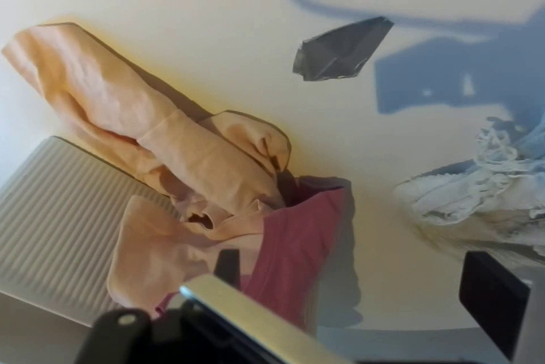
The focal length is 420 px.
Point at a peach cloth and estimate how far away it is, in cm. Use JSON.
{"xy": [204, 152], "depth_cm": 32.8}
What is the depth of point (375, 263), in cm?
49.5
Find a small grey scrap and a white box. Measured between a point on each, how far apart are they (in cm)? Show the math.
Small grey scrap: pixel (343, 50), depth ≈ 28.7 cm
White box: pixel (40, 227), depth ≈ 36.6 cm
Gap across the image ≈ 28.3 cm
Depth gap = 36.6 − 28.7 = 7.9 cm
Distance = √(gap across the image² + depth gap²) = √(28.3² + 7.9²) = 29.4 cm
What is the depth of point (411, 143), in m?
0.338
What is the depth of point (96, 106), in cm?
34.2
